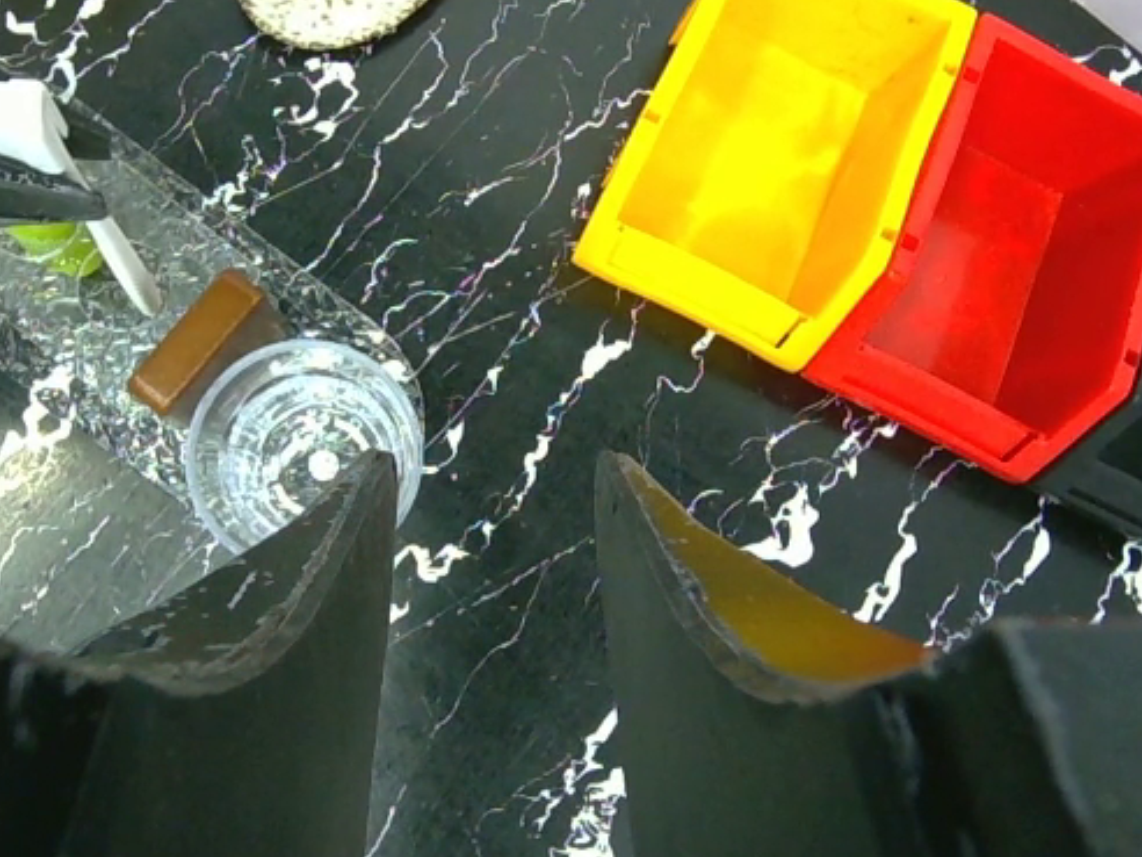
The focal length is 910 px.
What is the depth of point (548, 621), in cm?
41.7
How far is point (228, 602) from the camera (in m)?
0.086
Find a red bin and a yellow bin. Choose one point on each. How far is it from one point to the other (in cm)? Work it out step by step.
Red bin: pixel (999, 337), depth ≈ 47.0 cm
Yellow bin: pixel (750, 210), depth ≈ 46.6 cm
Gap in the image plane ≈ 14.7 cm
Depth gap = 47.0 - 46.6 = 0.4 cm
Distance = √(gap in the image plane² + depth gap²) = √(14.7² + 0.4²) = 14.7 cm
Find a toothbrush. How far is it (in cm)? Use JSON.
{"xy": [15, 119], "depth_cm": 21.8}
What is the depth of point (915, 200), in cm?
39.3
